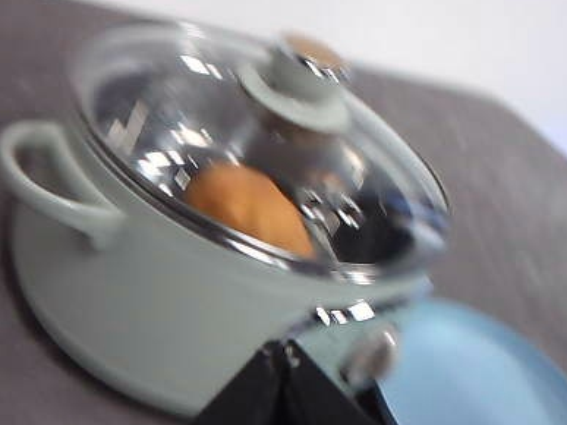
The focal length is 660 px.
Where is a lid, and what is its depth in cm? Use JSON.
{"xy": [219, 147], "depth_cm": 44.3}
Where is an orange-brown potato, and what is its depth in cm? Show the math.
Location: (238, 197)
Endpoints: (196, 175), (305, 229)
Span in pixels = √((305 − 196)² + (229 − 175)²) = 122 px
Real span ≈ 7.7 cm
Depth = focal length × real span / span in pixels = 660 × 7.7 / 122 = 41.7 cm
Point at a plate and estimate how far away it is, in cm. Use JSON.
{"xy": [479, 402], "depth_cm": 48.5}
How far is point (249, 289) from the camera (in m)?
0.30
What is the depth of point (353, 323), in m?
0.32
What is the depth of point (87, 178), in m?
0.31
